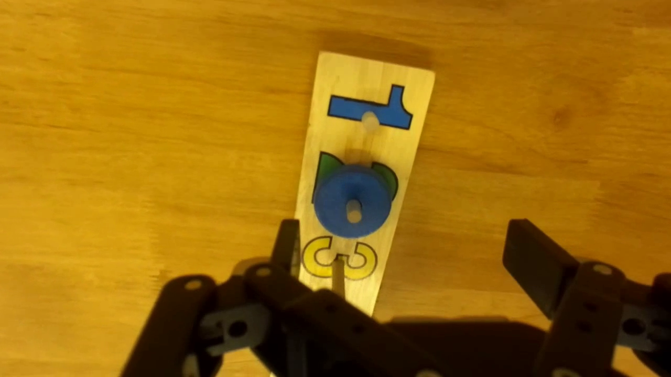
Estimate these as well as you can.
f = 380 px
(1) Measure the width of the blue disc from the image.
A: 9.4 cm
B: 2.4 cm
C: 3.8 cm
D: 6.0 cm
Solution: C
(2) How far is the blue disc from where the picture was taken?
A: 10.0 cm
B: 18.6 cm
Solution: B
